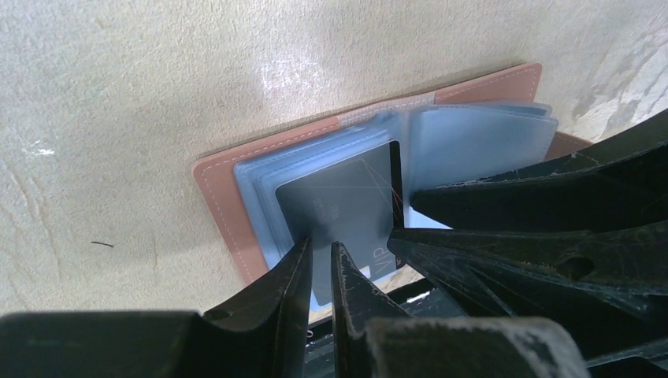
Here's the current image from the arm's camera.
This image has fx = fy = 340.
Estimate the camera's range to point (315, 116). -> 13.3 centimetres
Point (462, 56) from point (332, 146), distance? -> 6.9 centimetres
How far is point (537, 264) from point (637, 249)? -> 2.5 centimetres
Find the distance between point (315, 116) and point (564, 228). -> 11.0 centimetres
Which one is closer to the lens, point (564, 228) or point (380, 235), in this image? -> point (564, 228)
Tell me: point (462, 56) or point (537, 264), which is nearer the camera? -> point (537, 264)
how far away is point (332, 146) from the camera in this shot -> 13.4 centimetres
